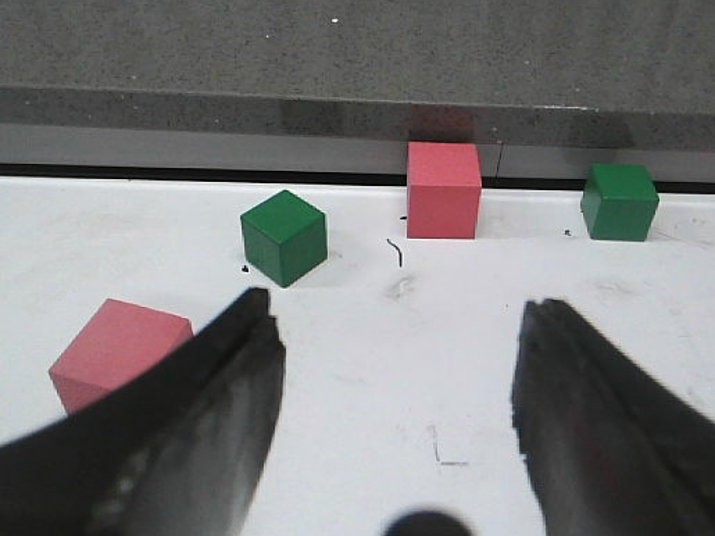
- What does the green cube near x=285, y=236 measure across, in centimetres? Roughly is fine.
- The green cube near x=285, y=236: about 7cm.
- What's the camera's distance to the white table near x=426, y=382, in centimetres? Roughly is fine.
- It's roughly 48cm from the lens.
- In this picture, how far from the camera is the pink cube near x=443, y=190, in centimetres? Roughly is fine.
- It's 55cm away.
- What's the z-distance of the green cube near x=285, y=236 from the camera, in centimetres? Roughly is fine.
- It's roughly 51cm from the lens.
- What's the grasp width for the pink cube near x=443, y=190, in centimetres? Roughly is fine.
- I'd estimate 6cm.
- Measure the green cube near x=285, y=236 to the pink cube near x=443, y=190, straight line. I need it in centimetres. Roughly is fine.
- Approximately 13cm.
